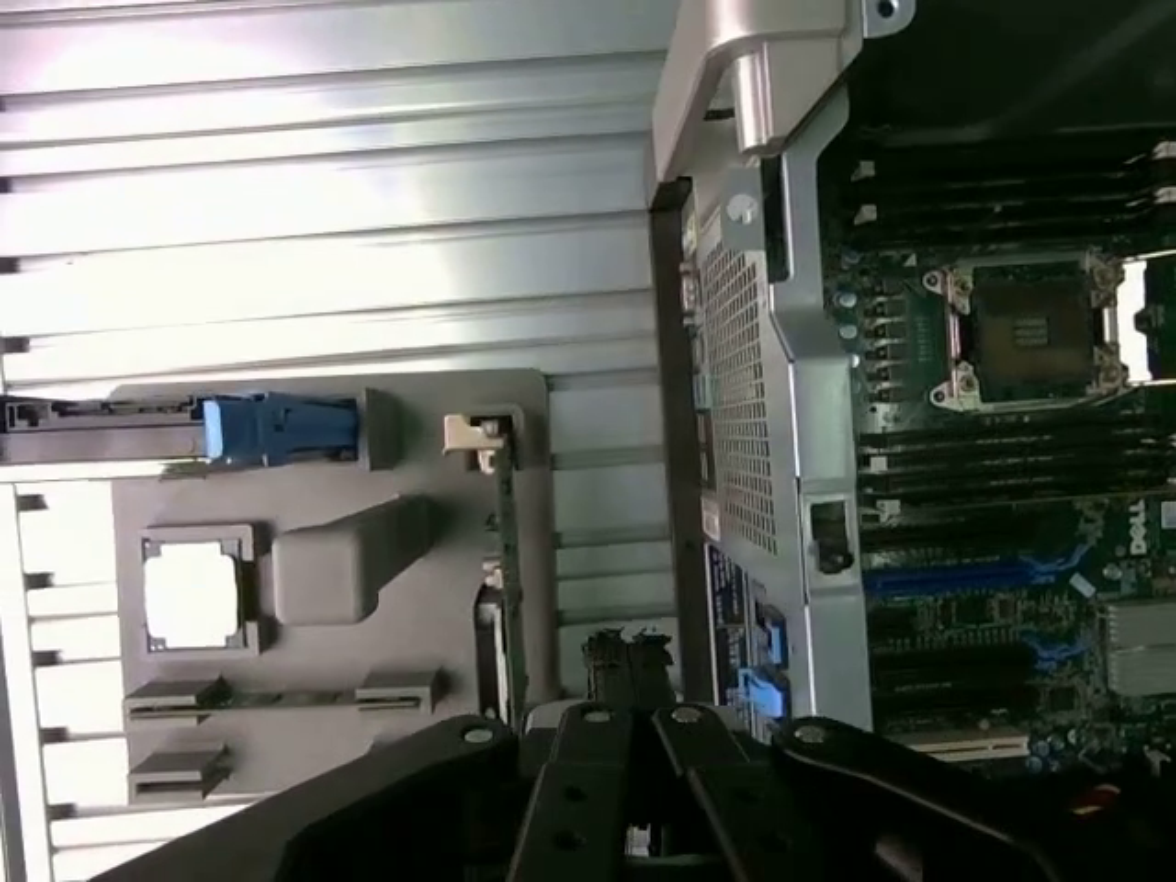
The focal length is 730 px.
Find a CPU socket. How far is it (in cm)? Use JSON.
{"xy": [1031, 322], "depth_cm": 34.6}
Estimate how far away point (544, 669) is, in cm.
36.5
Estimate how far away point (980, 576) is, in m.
0.344
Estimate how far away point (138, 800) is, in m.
0.341
